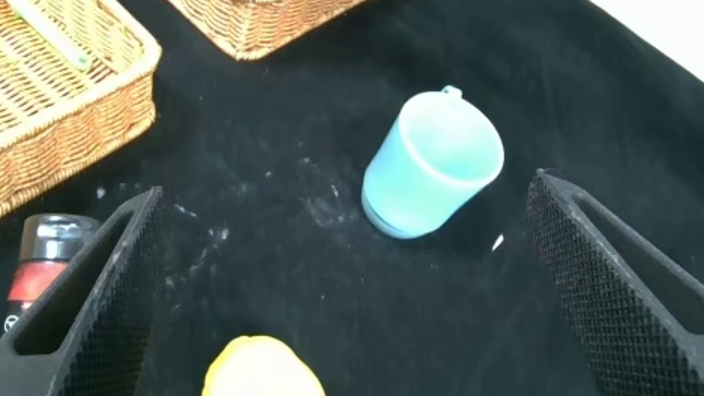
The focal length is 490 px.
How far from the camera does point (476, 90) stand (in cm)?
53.5

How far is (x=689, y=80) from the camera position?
70.0 cm

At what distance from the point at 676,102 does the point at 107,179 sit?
2.221ft

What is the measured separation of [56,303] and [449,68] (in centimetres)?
51.1

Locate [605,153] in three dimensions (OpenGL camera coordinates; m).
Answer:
(0.272, 0.047, -0.549)

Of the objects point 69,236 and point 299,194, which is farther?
point 299,194

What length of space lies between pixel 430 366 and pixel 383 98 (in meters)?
0.256

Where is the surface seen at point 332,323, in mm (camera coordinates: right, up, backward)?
(-14, -87, -336)

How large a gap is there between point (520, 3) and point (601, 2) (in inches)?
6.63

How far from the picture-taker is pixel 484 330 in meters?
0.376

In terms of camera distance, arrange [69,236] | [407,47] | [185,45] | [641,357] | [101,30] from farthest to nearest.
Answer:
[407,47], [185,45], [101,30], [69,236], [641,357]

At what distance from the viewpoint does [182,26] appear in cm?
43.7

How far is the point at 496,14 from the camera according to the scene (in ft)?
2.068

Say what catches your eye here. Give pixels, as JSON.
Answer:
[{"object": "light blue cup", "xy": [434, 165]}]

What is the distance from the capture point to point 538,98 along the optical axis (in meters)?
0.564

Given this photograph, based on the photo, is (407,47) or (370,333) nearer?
(370,333)

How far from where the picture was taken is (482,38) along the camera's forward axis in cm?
59.2

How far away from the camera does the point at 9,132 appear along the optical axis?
25.8cm
